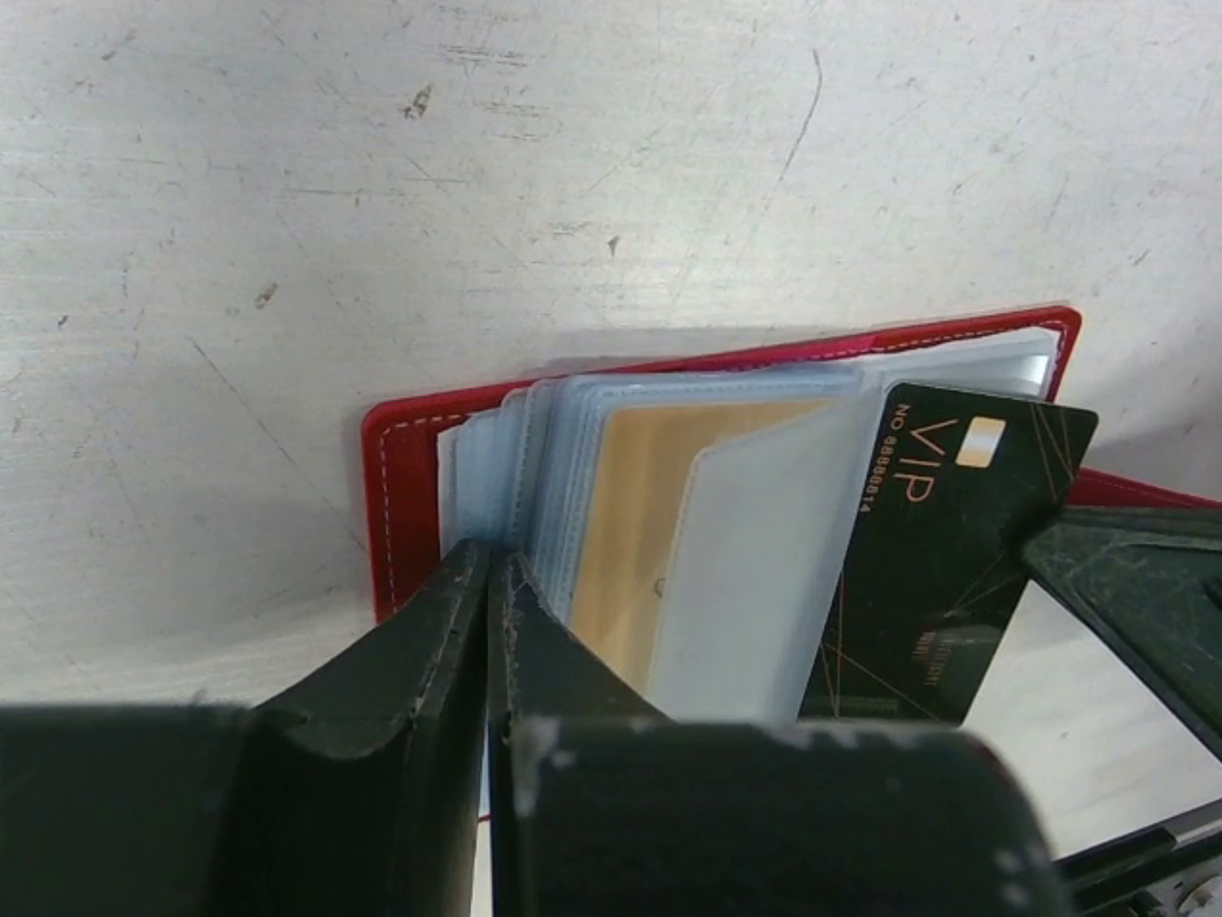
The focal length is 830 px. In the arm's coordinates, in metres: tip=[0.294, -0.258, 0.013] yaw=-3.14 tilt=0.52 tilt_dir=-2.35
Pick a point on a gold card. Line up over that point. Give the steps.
Gold card: pixel (638, 502)
Where the gripper would land: (476, 542)
Error right in the picture ≈ 0.028 m
Error up in the picture ≈ 0.008 m
Picture right, in the arm's axes = (cos(yaw), sin(yaw)) = (cos(-3.14), sin(-3.14)) = (-1.000, -0.002)
Picture up, in the arm's axes = (-sin(yaw), cos(yaw)) = (0.002, -1.000)
Move = error right * picture right + error up * picture up = 0.028 * (-1.000, -0.002) + 0.008 * (0.002, -1.000) = (-0.028, -0.008) m
New position = tip + move = (0.294, -0.258) + (-0.028, -0.008) = (0.266, -0.266) m
Distance to move = sqrt((-0.028)^2 + (-0.008)^2) = 0.029 m
Lined up before moving (within 0.02 m)? 0.029 >= 0.02, so no
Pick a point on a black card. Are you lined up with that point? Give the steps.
Black card: pixel (936, 552)
Where the gripper would land: (476, 542)
Error right in the picture ≈ 0.105 m
Error up in the picture ≈ -0.021 m
Picture right, in the arm's axes = (cos(yaw), sin(yaw)) = (cos(-3.14), sin(-3.14)) = (-1.000, -0.002)
Picture up, in the arm's axes = (-sin(yaw), cos(yaw)) = (0.002, -1.000)
Move = error right * picture right + error up * picture up = 0.105 * (-1.000, -0.002) + (-0.021) * (0.002, -1.000) = (-0.105, 0.021) m
New position = tip + move = (0.294, -0.258) + (-0.105, 0.021) = (0.189, -0.237) m
Distance to move = sqrt((-0.105)^2 + 0.021^2) = 0.107 m
Lined up (within 0.02 m)? 0.107 >= 0.02, so no
